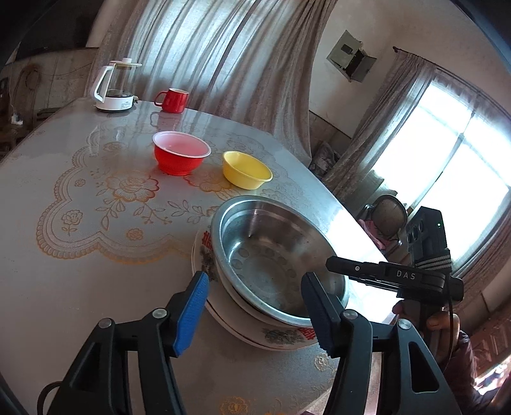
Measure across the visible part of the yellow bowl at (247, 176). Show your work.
True size ≈ 9.5 cm
Edges: (223, 160), (265, 181)
Size in the image = √((265 - 223)² + (181 - 160)²) = 47 px
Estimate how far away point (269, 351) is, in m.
0.182
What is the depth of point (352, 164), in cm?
218.4
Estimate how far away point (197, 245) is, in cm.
19.2
